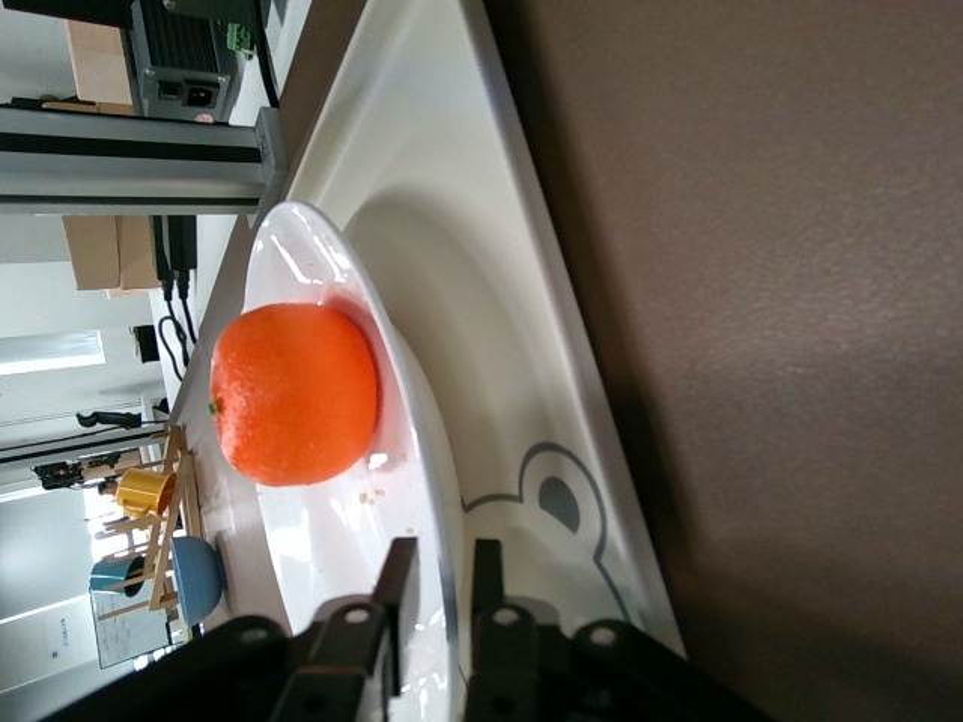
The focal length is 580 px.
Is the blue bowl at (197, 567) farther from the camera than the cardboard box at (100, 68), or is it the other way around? Probably the blue bowl.
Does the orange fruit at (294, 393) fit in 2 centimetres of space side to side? Nope
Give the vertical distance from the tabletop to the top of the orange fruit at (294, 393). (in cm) Its top is 7.0 centimetres up.
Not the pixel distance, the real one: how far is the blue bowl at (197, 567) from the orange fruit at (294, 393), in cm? 77.2 centimetres
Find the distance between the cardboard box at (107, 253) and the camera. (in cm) That's 92.3 centimetres.
